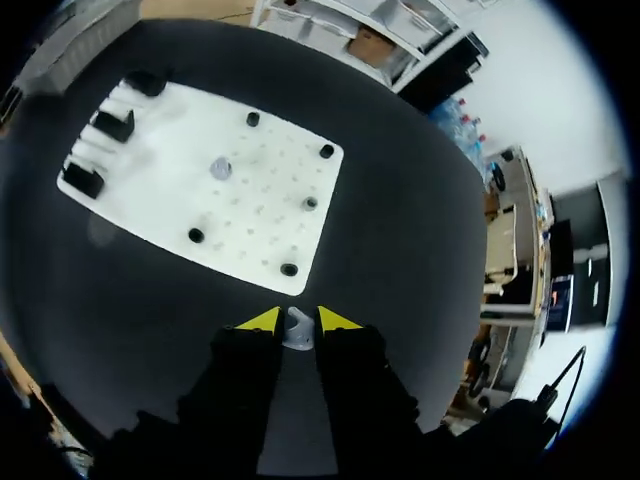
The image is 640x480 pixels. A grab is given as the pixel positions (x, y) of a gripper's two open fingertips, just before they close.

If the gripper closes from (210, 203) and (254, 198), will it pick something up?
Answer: No

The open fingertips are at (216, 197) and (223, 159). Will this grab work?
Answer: Yes

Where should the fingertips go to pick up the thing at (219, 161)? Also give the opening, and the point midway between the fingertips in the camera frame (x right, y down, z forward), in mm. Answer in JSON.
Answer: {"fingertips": [[199, 181], [241, 175]], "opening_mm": 37, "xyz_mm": [-71, -45, 160]}

